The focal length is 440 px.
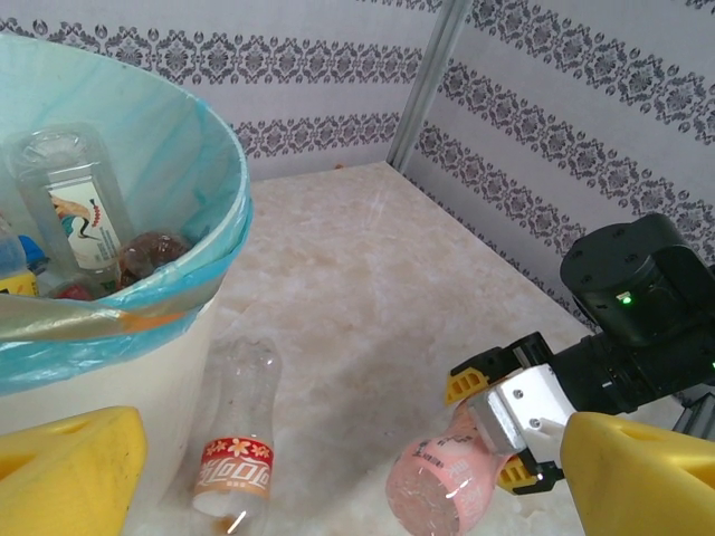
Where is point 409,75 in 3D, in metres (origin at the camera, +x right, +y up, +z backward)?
(0.120, 0.398, -0.886)

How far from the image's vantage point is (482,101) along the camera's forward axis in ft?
2.767

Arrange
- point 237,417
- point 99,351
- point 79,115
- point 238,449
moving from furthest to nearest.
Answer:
1. point 237,417
2. point 238,449
3. point 79,115
4. point 99,351

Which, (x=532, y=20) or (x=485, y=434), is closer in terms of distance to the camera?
(x=485, y=434)

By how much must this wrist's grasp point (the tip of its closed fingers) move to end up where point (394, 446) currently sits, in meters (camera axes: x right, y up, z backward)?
(0.048, -0.156, -0.384)

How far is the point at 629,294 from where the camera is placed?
0.258m

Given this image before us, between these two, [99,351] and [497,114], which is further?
[497,114]

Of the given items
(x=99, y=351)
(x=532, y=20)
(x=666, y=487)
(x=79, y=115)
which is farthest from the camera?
(x=532, y=20)

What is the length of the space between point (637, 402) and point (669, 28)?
585mm

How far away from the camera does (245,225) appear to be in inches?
9.18

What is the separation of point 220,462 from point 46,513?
31.8cm

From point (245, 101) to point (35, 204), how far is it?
0.459 metres

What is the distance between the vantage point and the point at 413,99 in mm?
929

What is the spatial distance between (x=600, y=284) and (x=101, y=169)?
33.5cm

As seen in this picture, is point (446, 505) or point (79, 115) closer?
point (446, 505)

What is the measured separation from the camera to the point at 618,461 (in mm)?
76

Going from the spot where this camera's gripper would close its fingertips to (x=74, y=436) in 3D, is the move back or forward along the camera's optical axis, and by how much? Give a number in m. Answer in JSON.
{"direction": "back", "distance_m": 0.017}

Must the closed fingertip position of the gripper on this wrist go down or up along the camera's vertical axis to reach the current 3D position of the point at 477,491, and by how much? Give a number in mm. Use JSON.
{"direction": "down", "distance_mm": 106}

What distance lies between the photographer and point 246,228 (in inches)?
9.07

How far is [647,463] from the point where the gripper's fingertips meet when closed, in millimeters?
53

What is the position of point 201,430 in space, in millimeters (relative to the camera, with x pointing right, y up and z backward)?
(-145, -156, -429)

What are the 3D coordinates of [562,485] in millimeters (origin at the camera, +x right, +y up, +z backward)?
(244, -245, -499)

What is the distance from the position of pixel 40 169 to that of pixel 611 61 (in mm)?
760

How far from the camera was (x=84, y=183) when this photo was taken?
284mm

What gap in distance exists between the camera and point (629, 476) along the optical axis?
73mm

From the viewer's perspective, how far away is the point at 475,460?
0.288 m

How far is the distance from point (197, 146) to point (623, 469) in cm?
29.3
